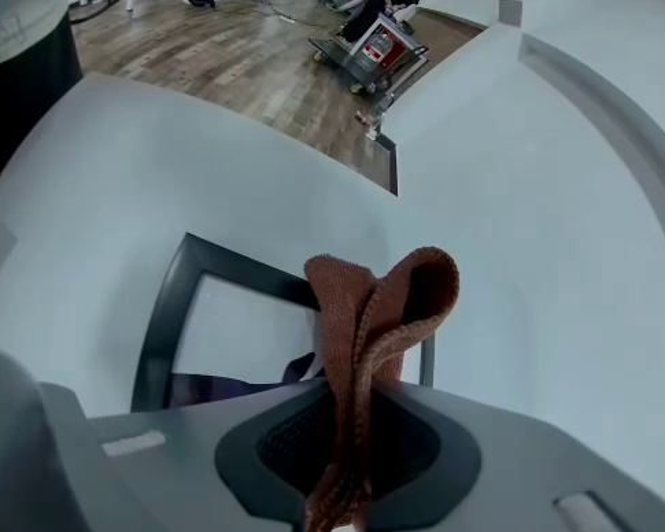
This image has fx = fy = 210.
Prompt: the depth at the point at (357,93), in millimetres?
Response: Estimated at 1890 mm.

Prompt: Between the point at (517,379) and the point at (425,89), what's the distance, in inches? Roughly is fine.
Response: 88 in

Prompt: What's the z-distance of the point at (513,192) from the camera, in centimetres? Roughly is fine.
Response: That's 66 cm.

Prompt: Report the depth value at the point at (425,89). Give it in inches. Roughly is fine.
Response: I'd estimate 57 in.

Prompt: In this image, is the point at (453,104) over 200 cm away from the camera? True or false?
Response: false

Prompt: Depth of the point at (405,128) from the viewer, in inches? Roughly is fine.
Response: I'd estimate 61 in.

